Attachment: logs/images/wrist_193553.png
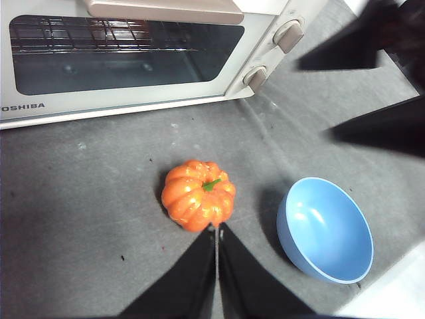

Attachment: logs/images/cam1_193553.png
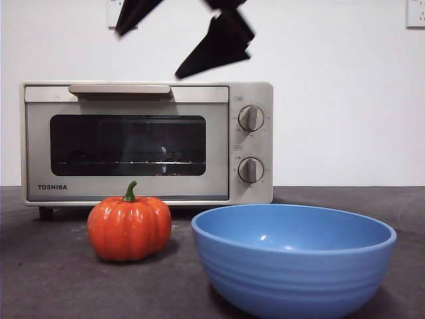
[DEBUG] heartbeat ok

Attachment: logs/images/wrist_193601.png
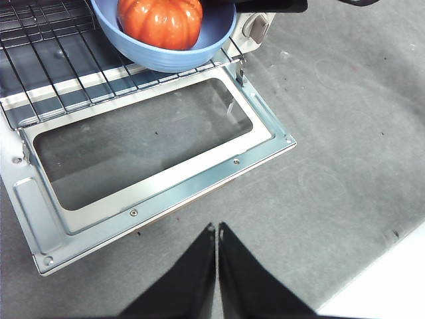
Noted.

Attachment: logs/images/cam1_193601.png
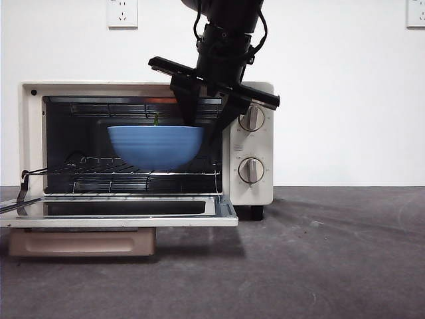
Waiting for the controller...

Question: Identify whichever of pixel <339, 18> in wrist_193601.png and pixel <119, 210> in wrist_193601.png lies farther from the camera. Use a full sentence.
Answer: Looking at pixel <339, 18> in wrist_193601.png and pixel <119, 210> in wrist_193601.png, the one further back is pixel <339, 18> in wrist_193601.png.

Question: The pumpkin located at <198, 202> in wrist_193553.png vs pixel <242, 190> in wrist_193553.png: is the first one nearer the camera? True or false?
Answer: true

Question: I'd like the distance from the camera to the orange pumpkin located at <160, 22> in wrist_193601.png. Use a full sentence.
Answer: From where the picture was taken, the orange pumpkin located at <160, 22> in wrist_193601.png is about 27.4 cm away.

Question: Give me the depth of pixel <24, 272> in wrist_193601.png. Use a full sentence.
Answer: From where the picture was taken, pixel <24, 272> in wrist_193601.png is about 27.1 cm away.

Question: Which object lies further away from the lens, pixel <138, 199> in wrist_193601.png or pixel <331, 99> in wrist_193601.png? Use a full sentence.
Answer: Given pixel <138, 199> in wrist_193601.png and pixel <331, 99> in wrist_193601.png, the farther one from the lens is pixel <331, 99> in wrist_193601.png.

